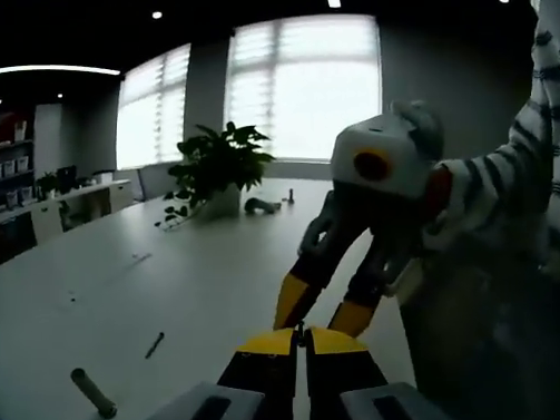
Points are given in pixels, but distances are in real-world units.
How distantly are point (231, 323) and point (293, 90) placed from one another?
8.445ft

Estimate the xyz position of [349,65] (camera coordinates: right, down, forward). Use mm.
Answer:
(714, -1598, 2152)

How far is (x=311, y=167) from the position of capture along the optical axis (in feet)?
8.161

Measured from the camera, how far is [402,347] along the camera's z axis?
0.244 m

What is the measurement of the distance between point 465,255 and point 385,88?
2.410 meters

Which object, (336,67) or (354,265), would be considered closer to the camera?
(354,265)

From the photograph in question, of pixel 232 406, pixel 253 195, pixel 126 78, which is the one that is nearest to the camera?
pixel 232 406

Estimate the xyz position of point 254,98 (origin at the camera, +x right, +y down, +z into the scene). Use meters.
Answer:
(-0.315, -1.307, 2.547)

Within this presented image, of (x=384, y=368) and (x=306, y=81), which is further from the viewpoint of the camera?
(x=306, y=81)

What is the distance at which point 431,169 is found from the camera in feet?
0.482

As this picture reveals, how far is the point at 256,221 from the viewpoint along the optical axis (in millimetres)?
828

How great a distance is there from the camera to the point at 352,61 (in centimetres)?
213.0

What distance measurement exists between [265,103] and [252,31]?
3.520ft

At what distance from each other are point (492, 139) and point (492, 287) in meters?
2.697

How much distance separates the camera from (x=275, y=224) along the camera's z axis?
783mm

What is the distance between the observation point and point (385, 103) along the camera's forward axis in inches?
82.37

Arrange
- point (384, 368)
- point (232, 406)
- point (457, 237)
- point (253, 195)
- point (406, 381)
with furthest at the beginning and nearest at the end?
1. point (253, 195)
2. point (457, 237)
3. point (384, 368)
4. point (406, 381)
5. point (232, 406)

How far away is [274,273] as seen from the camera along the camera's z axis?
1.521 feet

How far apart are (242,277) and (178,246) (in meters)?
0.252

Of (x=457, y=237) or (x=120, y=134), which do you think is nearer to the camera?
(x=457, y=237)

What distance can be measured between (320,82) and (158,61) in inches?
106.81

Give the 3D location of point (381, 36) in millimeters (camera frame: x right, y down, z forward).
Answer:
(1060, -1960, 1914)

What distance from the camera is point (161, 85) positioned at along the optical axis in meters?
2.971
